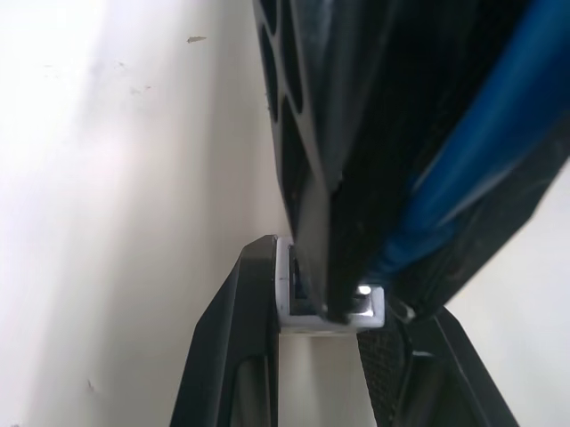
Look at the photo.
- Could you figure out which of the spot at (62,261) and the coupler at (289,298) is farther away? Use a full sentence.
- Between the spot at (62,261) and the coupler at (289,298), the one lying at greater depth is the spot at (62,261).
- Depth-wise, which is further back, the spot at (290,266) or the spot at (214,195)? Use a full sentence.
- Measured from the camera, the farther of the spot at (290,266) and the spot at (214,195) is the spot at (214,195).
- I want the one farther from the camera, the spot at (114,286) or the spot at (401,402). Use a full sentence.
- Of the spot at (114,286) and the spot at (401,402), the more remote from the camera is the spot at (114,286).
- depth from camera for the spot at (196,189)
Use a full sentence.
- In camera coordinates, the spot at (196,189) has a depth of 11.0 cm.
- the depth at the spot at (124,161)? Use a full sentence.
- The distance from the camera to the spot at (124,161) comes out to 11.2 cm.
